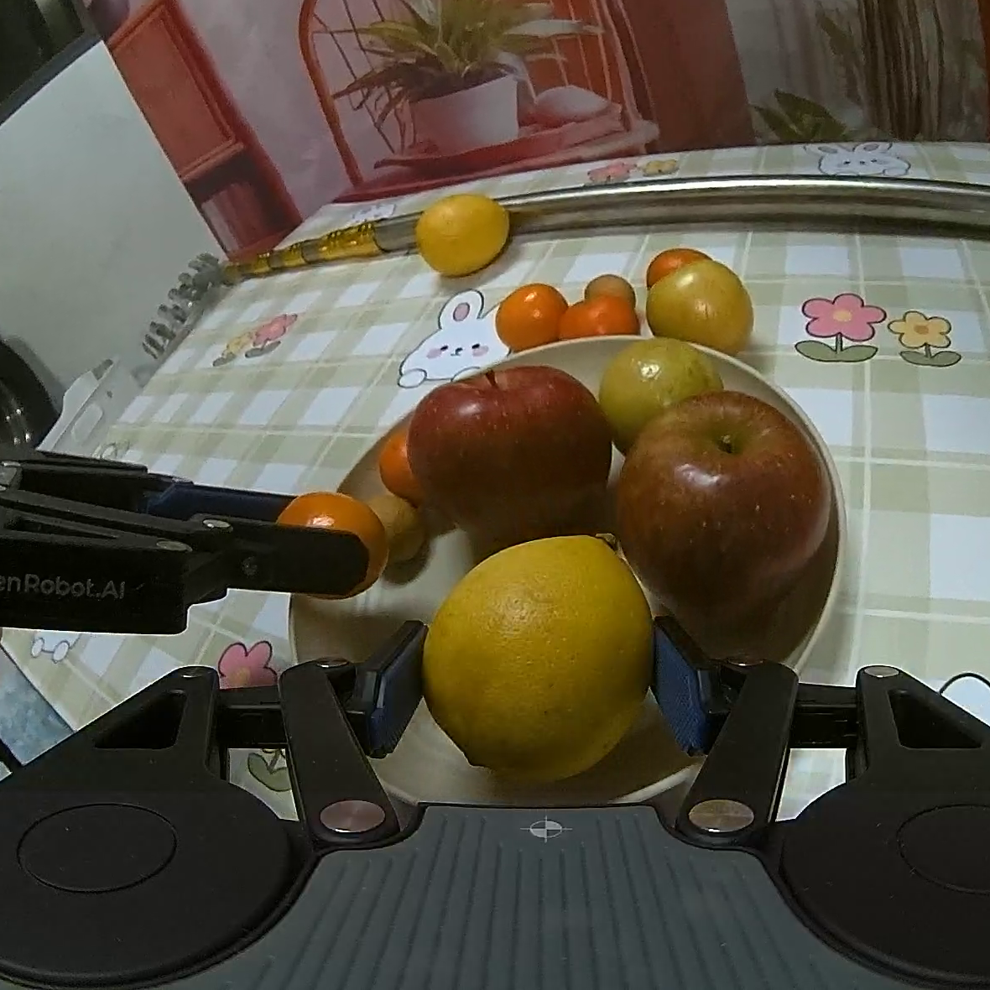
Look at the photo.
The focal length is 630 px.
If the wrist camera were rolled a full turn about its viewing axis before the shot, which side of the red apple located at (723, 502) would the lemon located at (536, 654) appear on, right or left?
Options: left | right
left
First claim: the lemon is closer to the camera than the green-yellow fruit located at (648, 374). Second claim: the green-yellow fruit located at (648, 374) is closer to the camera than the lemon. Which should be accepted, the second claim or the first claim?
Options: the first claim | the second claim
the first claim
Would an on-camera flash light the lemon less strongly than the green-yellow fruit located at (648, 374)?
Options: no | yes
no
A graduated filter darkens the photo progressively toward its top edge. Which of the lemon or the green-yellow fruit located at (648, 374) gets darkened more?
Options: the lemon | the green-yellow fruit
the green-yellow fruit
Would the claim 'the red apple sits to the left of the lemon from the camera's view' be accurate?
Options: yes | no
no
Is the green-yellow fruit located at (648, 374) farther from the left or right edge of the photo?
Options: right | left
left
